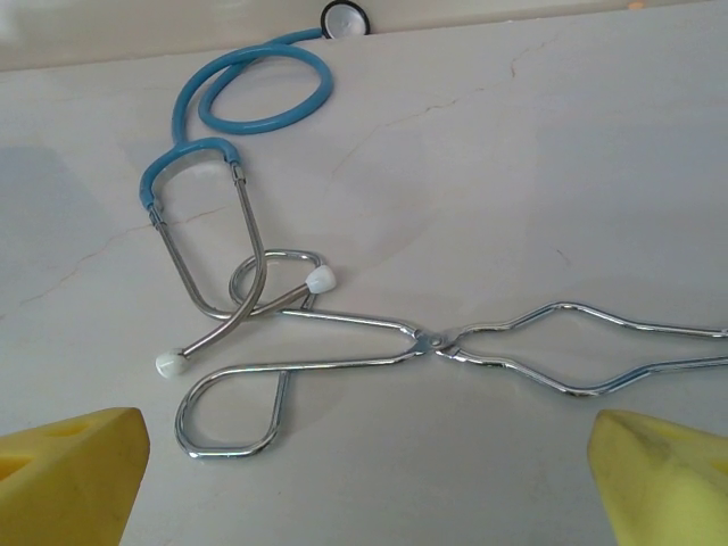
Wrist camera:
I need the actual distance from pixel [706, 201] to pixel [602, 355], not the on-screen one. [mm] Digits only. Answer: 99
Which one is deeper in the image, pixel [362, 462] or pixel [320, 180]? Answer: pixel [320, 180]
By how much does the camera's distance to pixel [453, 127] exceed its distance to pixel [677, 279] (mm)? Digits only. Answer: 93
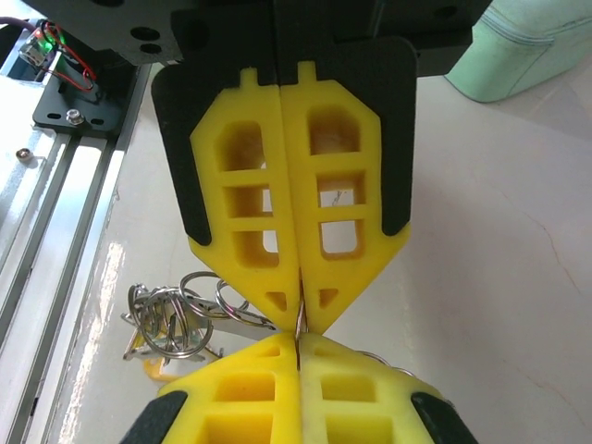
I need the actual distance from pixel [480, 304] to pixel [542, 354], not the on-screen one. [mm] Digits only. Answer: 61
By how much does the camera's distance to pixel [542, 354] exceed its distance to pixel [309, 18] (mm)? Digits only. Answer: 231
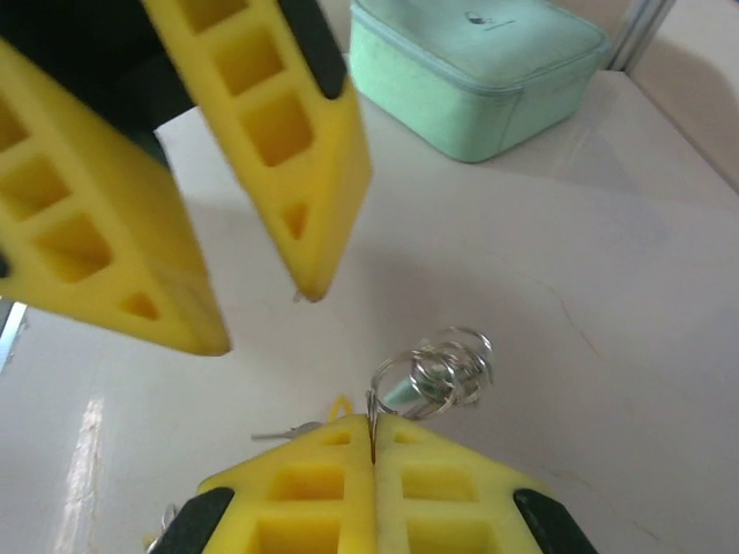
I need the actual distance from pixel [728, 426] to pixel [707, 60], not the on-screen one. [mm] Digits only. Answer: 513
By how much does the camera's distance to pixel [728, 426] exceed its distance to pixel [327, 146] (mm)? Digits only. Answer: 253
